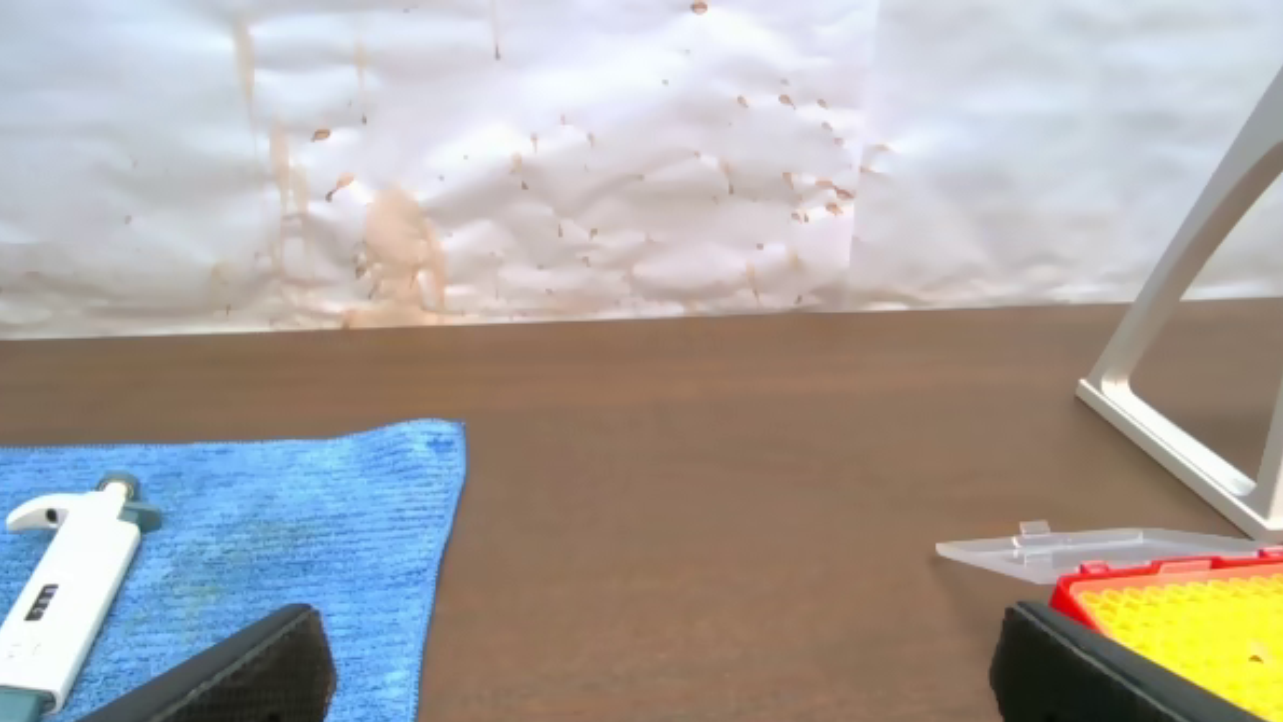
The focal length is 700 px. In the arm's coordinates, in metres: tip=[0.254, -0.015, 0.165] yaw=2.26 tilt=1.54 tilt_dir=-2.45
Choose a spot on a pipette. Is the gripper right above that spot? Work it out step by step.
Pipette: at (57, 615)
Where the gripper would land: below the picture
Offset right in the picture ≈ -0.254 m
Offset up in the picture ≈ 0.128 m
Picture right, in the arm's axes = (cos(yaw), sin(yaw)) = (cos(2.26), sin(2.26)) = (-0.636, 0.772)
Picture up, in the arm's axes = (-sin(yaw), cos(yaw)) = (-0.772, -0.636)
Move = offset right × picture right + offset up × picture up = -0.254 × (-0.636, 0.772) + 0.128 × (-0.772, -0.636) = (0.063, -0.277) m
New position = tip + move = (0.254, -0.015) + (0.063, -0.277) = (0.317, -0.292) m
Length of the move = √(0.063² + (-0.277)²) = 0.284 m
Lined up (within 0.02 m)? 0.284 ≥ 0.02, so no
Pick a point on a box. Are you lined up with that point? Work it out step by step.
Box: at (1221, 628)
Where the gripper would land: below the picture
Offset right in the picture ≈ 0.207 m
Offset up in the picture ≈ 0.126 m
Picture right, in the arm's axes = (cos(yaw), sin(yaw)) = (cos(2.26), sin(2.26)) = (-0.636, 0.772)
Picture up, in the arm's axes = (-sin(yaw), cos(yaw)) = (-0.772, -0.636)
Move = offset right × picture right + offset up × picture up = 0.207 × (-0.636, 0.772) + 0.126 × (-0.772, -0.636) = (-0.229, 0.080) m
New position = tip + move = (0.254, -0.015) + (-0.229, 0.080) = (0.025, 0.065) m
Length of the move = √((-0.229)² + 0.080²) = 0.243 m
Lined up (within 0.02 m)? 0.243 ≥ 0.02, so no
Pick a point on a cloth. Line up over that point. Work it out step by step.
Cloth: at (296, 542)
Where the gripper would land: below the picture
Offset right in the picture ≈ -0.192 m
Offset up in the picture ≈ 0.202 m
Picture right, in the arm's axes = (cos(yaw), sin(yaw)) = (cos(2.26), sin(2.26)) = (-0.636, 0.772)
Picture up, in the arm's axes = (-sin(yaw), cos(yaw)) = (-0.772, -0.636)
Move = offset right × picture right + offset up × picture up = -0.192 × (-0.636, 0.772) + 0.202 × (-0.772, -0.636) = (-0.034, -0.277) m
New position = tip + move = (0.254, -0.015) + (-0.034, -0.277) = (0.220, -0.292) m
Length of the move = √((-0.034)² + (-0.277)²) = 0.279 m
Already lined up (within 0.02 m)? 0.279 ≥ 0.02, so no
